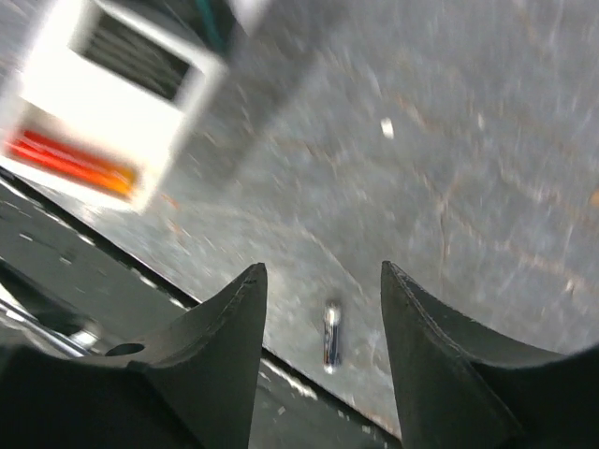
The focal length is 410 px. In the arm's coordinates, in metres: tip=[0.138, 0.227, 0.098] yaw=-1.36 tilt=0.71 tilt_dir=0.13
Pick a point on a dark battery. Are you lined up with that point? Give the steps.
Dark battery: at (333, 306)
Where the gripper would land, going straight down: (314, 226)
Error right in the picture ≈ 0.012 m
Error up in the picture ≈ -0.051 m
Picture right, in the arm's axes = (cos(yaw), sin(yaw)) = (cos(-1.36), sin(-1.36)) = (0.209, -0.978)
Picture up, in the arm's axes = (-sin(yaw), cos(yaw)) = (0.978, 0.209)
Move = error right × picture right + error up × picture up = 0.012 × (0.209, -0.978) + (-0.051) × (0.978, 0.209) = (-0.047, -0.022) m
Goal = tip + move = (0.138, 0.227) + (-0.047, -0.022) = (0.091, 0.205) m
Distance to move = √((-0.047)² + (-0.022)²) = 0.052 m
Lined up (within 0.02 m)? 0.052 ≥ 0.02, so no
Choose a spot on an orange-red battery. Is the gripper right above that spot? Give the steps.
Orange-red battery: at (36, 149)
Where the gripper would land, going straight down: (314, 226)
Error right in the picture ≈ -0.101 m
Error up in the picture ≈ 0.045 m
Picture right, in the arm's axes = (cos(yaw), sin(yaw)) = (cos(-1.36), sin(-1.36)) = (0.209, -0.978)
Picture up, in the arm's axes = (-sin(yaw), cos(yaw)) = (0.978, 0.209)
Move = error right × picture right + error up × picture up = -0.101 × (0.209, -0.978) + 0.045 × (0.978, 0.209) = (0.023, 0.108) m
Goal = tip + move = (0.138, 0.227) + (0.023, 0.108) = (0.161, 0.335) m
Distance to move = √(0.023² + 0.108²) = 0.110 m
Lined up (within 0.02 m)? 0.110 ≥ 0.02, so no
